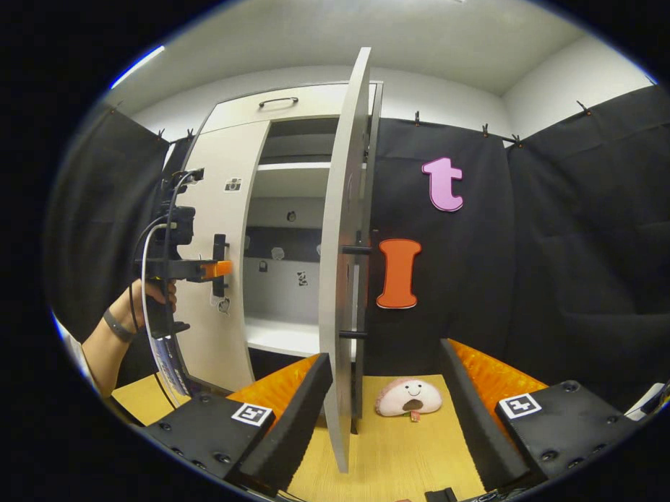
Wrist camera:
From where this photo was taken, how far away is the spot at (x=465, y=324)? The spot at (x=465, y=324) sits about 0.839 meters away.
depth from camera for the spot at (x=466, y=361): I'd say 0.102 meters.
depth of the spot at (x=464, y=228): 0.867 meters.
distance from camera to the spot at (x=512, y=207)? About 0.823 meters.
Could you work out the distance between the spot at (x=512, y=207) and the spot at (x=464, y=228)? 0.297 meters or so.
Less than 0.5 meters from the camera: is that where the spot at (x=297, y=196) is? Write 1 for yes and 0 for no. 0
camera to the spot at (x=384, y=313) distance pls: The spot at (x=384, y=313) sits about 0.907 meters away.
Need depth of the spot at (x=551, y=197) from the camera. Maybe 0.634 meters.
